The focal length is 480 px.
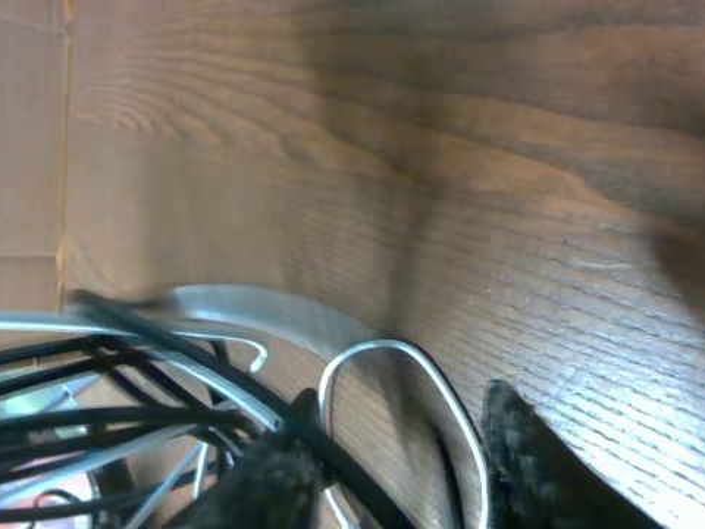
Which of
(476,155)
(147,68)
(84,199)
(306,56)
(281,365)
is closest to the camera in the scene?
(476,155)

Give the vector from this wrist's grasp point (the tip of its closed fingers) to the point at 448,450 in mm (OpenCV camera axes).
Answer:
(27, 33, 75)

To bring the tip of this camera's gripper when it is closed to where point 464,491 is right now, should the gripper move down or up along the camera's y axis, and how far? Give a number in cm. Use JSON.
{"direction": "down", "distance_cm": 4.5}

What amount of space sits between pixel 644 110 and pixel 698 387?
0.227 feet

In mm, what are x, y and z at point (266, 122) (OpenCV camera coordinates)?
(-48, -80, 274)

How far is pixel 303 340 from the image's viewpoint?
24.8cm

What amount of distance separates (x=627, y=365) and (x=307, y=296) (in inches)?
6.15

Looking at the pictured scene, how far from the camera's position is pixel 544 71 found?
0.447 ft

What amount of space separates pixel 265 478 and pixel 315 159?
190 mm

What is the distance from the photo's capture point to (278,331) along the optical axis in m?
0.27

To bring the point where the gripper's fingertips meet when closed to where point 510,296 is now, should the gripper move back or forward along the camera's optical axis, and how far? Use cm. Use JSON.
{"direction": "forward", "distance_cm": 5.3}

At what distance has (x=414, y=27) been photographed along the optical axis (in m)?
0.18

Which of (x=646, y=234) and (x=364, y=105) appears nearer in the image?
(x=646, y=234)

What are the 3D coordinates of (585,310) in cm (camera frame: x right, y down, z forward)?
(6.5, 1.3, 12.8)

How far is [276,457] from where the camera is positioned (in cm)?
6.8

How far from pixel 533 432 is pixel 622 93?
9.6cm

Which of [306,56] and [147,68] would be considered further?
[147,68]

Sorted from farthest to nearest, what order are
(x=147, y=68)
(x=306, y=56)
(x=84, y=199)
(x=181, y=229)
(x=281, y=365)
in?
(x=84, y=199) → (x=147, y=68) → (x=181, y=229) → (x=281, y=365) → (x=306, y=56)

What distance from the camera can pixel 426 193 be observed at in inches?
6.93

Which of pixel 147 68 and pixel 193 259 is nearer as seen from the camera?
pixel 193 259

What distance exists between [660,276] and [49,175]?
938mm

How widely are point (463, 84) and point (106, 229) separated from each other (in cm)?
56.3

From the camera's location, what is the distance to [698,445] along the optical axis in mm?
106

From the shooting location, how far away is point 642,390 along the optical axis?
0.12 m

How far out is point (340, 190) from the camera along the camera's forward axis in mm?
219

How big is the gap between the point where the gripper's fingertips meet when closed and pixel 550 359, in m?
0.07

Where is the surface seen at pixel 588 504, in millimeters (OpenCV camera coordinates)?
(27, 28, 52)
